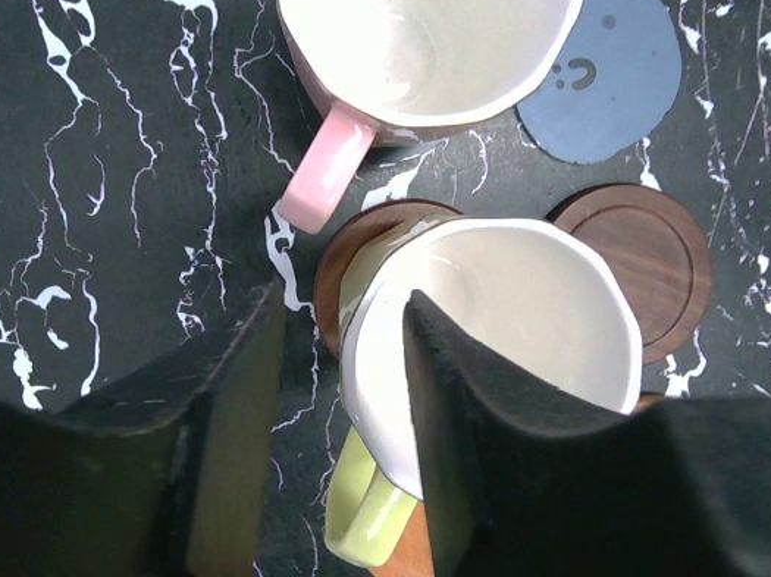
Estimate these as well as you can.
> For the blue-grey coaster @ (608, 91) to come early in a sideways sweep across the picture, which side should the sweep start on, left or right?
Right
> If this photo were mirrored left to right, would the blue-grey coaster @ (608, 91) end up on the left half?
Yes
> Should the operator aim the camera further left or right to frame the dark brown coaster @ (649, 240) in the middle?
Right
